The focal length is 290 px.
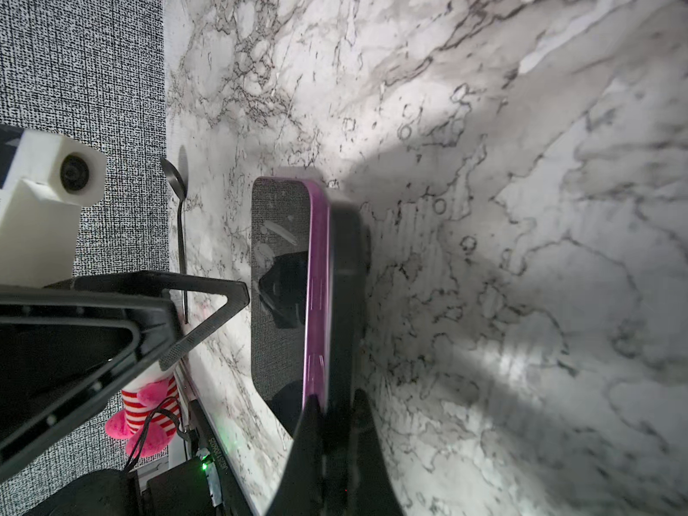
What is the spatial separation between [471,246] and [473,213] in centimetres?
1.0

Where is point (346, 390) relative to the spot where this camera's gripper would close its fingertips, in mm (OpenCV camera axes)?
(7, -16, -22)

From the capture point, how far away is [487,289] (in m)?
0.094

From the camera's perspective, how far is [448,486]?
0.362 ft

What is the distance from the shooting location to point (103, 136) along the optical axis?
0.420 m

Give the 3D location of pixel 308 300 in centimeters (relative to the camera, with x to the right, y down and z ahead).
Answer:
(-1.9, 2.0, 15.0)

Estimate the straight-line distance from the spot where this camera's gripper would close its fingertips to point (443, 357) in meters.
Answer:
0.046

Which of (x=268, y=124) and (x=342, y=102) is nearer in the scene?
(x=342, y=102)

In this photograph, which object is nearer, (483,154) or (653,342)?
(653,342)

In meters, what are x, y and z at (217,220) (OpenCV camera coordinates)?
(-0.123, -0.035, 0.273)

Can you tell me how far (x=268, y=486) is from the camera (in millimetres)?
228

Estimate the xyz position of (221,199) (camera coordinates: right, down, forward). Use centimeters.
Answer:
(-11.5, -5.1, 26.1)

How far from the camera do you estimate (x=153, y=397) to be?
1.242ft

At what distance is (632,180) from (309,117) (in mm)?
132

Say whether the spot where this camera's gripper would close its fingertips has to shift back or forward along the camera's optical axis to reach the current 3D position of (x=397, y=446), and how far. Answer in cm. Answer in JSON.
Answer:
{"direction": "forward", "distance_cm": 3.0}

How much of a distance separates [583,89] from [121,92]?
57.5 cm

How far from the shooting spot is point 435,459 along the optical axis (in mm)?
113

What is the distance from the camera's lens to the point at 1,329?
0.309ft

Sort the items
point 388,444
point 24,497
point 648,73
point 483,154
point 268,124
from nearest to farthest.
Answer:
1. point 648,73
2. point 483,154
3. point 388,444
4. point 268,124
5. point 24,497

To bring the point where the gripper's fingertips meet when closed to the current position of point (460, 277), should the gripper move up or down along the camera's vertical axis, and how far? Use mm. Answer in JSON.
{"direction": "up", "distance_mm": 41}

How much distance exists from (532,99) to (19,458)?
0.619ft

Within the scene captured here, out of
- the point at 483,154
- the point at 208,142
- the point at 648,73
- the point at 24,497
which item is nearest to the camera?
the point at 648,73

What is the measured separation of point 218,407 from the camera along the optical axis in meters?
0.310

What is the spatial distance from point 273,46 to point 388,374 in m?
0.188

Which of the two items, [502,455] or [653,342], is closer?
[653,342]

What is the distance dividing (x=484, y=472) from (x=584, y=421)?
1.45 inches

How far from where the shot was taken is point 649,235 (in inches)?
2.68
